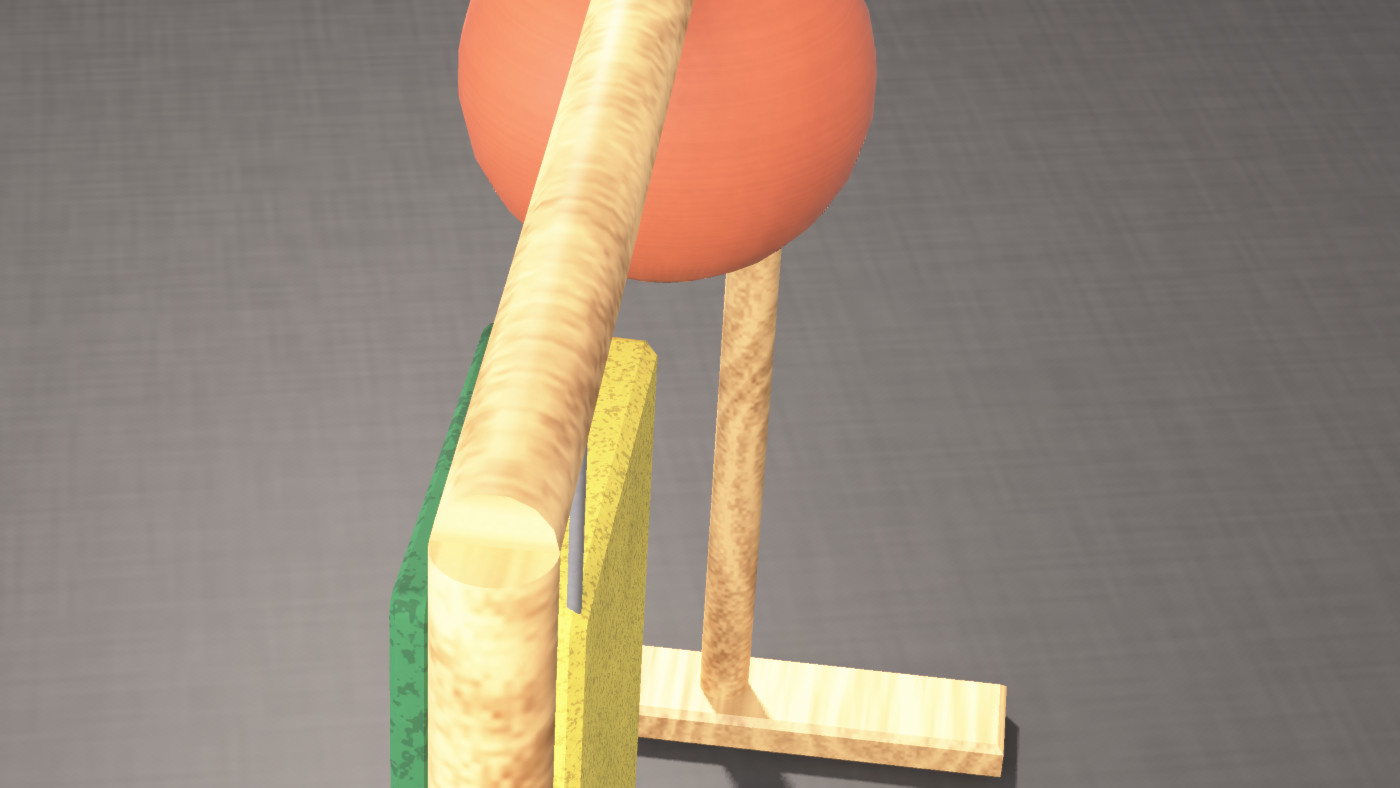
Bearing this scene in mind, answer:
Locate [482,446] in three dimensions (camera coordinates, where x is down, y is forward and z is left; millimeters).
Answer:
(6, 331, 23)

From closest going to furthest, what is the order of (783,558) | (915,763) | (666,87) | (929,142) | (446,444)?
1. (666,87)
2. (446,444)
3. (915,763)
4. (783,558)
5. (929,142)

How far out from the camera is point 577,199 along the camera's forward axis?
0.372 meters

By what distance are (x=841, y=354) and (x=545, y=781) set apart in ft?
2.339

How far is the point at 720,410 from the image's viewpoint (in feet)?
2.724

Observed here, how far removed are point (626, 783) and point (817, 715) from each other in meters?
0.375

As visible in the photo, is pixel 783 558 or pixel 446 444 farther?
pixel 783 558

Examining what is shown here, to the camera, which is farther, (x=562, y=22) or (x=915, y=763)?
(x=915, y=763)

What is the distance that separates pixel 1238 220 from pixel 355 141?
1.058ft

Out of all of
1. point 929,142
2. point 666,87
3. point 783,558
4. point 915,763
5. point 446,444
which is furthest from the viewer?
point 929,142

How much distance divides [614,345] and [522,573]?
15.1 centimetres

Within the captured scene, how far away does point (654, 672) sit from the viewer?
2.924ft

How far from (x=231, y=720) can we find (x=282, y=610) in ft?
0.166

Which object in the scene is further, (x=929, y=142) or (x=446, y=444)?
(x=929, y=142)

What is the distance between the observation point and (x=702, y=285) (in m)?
1.080

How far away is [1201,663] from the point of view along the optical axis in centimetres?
92.5

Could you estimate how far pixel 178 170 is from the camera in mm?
1125

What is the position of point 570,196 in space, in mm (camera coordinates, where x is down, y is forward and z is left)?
(-23, 373, 15)

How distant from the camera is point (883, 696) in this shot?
88.7 cm

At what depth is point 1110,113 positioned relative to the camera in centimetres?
119.3

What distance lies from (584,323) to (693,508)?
0.624 metres

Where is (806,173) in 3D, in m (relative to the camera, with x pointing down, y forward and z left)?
(-0.034, 0.481, -0.016)

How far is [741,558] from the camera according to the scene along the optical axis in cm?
85.4
